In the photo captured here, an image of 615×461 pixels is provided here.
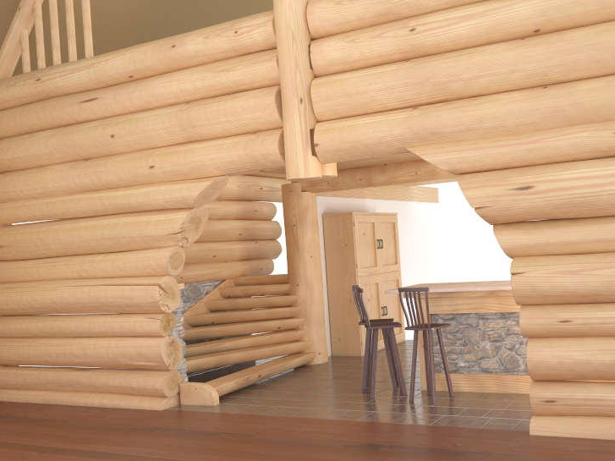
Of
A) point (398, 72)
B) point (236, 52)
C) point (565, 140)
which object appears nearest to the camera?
point (565, 140)

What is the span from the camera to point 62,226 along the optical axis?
1009cm

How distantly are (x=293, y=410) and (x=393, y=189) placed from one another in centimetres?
768

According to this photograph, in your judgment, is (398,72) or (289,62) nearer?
(398,72)

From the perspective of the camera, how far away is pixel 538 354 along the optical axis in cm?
677

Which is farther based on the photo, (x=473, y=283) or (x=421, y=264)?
(x=421, y=264)

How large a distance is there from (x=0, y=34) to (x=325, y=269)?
6034 mm

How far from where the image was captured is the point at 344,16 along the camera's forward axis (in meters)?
7.86

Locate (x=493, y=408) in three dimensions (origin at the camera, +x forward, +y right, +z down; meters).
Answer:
(7.89, 1.99, 1.90)

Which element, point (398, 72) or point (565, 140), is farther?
point (398, 72)

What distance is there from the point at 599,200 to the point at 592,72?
116 centimetres

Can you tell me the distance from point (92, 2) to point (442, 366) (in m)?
7.34

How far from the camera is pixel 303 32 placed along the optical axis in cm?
807

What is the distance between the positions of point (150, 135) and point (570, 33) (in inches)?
196

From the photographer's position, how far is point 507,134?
23.1ft

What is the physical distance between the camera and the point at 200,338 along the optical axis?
11.2 m

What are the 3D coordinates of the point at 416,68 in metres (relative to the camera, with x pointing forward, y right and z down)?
(7.40, 1.07, -1.59)

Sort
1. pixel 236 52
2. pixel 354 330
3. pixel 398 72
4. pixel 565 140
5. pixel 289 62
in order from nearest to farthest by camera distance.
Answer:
pixel 565 140
pixel 398 72
pixel 289 62
pixel 236 52
pixel 354 330

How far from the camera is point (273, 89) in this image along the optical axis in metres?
8.31

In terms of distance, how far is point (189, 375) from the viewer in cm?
1159

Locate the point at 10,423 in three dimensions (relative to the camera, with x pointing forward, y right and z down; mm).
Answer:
(8990, -3535, 2299)

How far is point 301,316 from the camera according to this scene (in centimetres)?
1194

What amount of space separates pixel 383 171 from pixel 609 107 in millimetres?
5004
